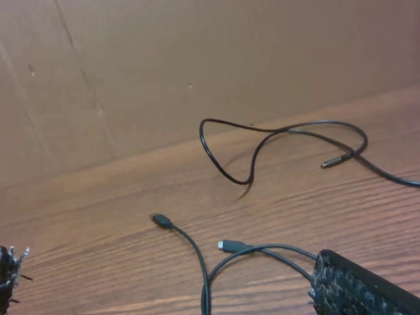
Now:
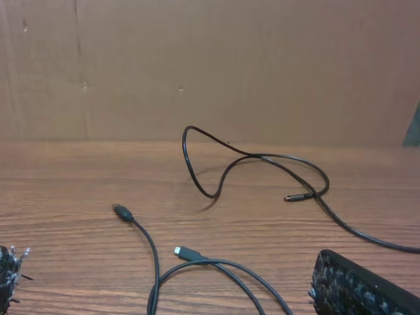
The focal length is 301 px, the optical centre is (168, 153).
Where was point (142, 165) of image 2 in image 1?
[171, 169]
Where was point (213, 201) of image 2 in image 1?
[247, 187]
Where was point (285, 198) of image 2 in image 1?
[322, 165]
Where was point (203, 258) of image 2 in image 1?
[248, 247]
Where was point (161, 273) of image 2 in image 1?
[208, 271]
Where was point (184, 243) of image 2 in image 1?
[226, 236]
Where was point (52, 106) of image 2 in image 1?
[75, 136]
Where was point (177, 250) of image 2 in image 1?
[220, 245]
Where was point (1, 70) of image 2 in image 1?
[22, 117]
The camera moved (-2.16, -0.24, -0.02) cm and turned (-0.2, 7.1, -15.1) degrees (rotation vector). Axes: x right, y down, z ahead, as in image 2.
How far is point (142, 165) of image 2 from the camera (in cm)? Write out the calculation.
Same point in image 1: (171, 169)
Lens distortion: small
Corrected for the turn = (171, 169) rotated by (0.2, -7.1, 15.1) degrees = (130, 163)
Shift in x = 130 - 142 = -12 px
Pixels from centre = 130 - 168 = -38 px
Depth = (focal length × move right - pixels from centre × move ahead) / shift = (301 × (-2.16) - (-38) × (-0.02)) / (-12) = (-650.16 - 0.76) / (-12) = -650.92 / (-12) = 54.2 cm
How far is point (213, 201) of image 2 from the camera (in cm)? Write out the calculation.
Same point in image 1: (247, 187)
Lens distortion: small
Corrected for the turn = (247, 187) rotated by (0.2, -7.1, 15.1) degrees = (198, 199)
Shift in x = 198 - 213 = -15 px
Pixels from centre = 198 - 168 = 30 px
Depth = (focal length × move right - pixels from centre × move ahead) / shift = (301 × (-2.16) - 30 × (-0.02)) / (-15) = (-650.16 - (-0.6)) / (-15) = -649.56 / (-15) = 43.3 cm
